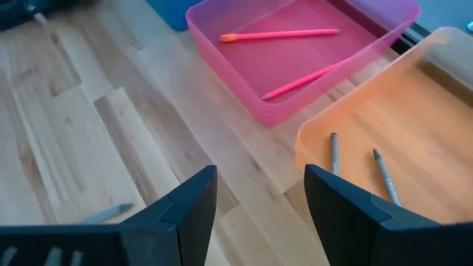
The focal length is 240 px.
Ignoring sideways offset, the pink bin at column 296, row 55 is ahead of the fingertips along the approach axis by 28.6 cm.
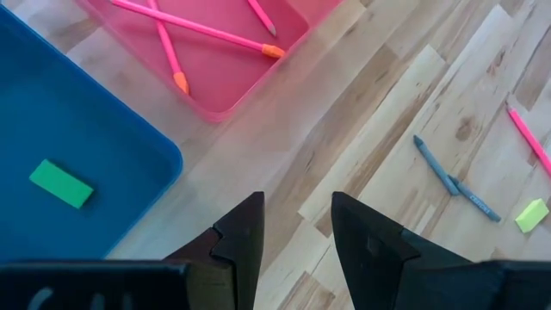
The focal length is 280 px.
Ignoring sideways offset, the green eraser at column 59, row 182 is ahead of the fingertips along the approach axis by 11.7 cm.
